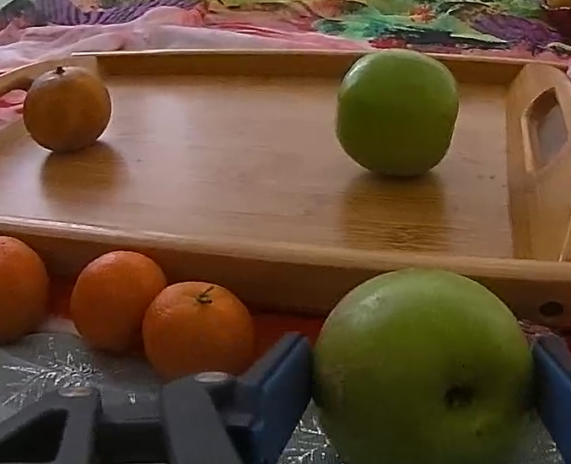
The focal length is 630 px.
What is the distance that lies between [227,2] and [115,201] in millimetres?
405

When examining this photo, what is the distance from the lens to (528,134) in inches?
11.90

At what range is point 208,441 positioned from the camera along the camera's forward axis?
0.08 metres

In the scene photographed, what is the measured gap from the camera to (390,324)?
121mm

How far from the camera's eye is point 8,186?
32.1 centimetres

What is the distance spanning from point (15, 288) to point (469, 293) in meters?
0.16

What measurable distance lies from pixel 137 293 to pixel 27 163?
18.4cm

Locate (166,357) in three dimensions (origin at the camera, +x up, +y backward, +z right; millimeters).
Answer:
(-38, -189, -37)

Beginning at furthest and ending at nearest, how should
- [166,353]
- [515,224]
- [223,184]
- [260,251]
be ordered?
[223,184]
[515,224]
[260,251]
[166,353]

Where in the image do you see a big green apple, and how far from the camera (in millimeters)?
(420,375), 116 millimeters

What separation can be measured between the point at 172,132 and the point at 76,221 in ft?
0.33

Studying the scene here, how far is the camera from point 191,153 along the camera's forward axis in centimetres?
33.1

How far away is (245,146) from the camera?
1.097ft

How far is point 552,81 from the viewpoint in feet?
1.01

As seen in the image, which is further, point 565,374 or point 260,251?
point 260,251

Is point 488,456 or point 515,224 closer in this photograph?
point 488,456

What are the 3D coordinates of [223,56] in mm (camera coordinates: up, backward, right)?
(125, -443, -47)

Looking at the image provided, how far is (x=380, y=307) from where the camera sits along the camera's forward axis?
0.12m
